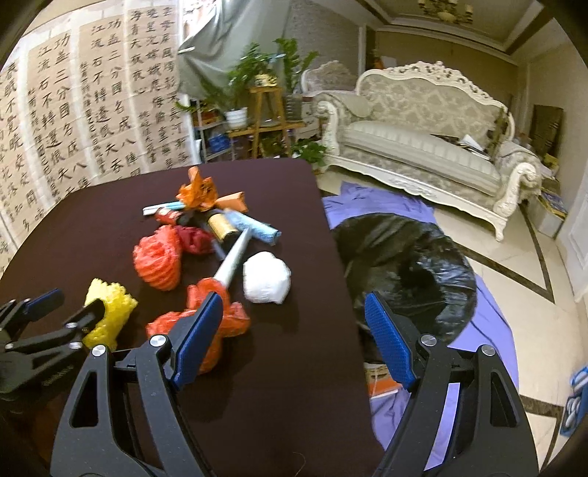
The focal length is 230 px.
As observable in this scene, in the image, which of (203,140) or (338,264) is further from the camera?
(203,140)

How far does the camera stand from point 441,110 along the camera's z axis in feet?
4.844

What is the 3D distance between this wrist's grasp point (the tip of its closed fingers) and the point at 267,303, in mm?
76

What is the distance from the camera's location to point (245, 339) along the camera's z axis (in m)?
0.168

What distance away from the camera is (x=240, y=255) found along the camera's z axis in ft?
0.753

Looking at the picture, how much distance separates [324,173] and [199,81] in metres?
1.262

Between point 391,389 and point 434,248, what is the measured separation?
400 mm

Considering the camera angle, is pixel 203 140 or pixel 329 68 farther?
pixel 329 68

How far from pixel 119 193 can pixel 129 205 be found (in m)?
0.101

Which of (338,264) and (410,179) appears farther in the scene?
(410,179)

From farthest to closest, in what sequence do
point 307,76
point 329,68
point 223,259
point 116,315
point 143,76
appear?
point 329,68
point 307,76
point 143,76
point 223,259
point 116,315

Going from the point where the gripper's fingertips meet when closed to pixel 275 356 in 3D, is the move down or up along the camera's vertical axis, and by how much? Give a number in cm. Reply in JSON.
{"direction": "down", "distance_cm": 5.6}

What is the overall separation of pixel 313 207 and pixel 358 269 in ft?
0.644

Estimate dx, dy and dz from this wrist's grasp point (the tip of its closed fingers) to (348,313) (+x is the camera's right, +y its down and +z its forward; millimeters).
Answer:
(46, 30, 59)

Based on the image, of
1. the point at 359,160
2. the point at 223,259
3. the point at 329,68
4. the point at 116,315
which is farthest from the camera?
the point at 329,68

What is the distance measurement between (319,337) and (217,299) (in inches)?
3.98

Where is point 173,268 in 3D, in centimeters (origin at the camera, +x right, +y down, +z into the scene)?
(-11.7, 3.0, 19.4)

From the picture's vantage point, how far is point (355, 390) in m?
0.133

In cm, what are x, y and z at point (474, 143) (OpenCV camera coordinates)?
(151.3, -79.0, 133.0)

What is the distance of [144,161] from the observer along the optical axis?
39.26 inches

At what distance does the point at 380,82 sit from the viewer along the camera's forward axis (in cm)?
172.9

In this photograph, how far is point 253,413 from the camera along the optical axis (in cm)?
12.1

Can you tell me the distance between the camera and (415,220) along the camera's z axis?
407 millimetres

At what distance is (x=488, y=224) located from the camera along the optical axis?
4.367 ft

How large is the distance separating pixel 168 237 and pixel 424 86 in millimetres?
2344

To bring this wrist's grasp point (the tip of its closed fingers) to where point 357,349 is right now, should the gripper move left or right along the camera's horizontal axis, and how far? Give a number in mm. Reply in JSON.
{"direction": "right", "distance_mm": 49}

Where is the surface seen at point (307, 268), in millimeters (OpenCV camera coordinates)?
(13, 32, 230)
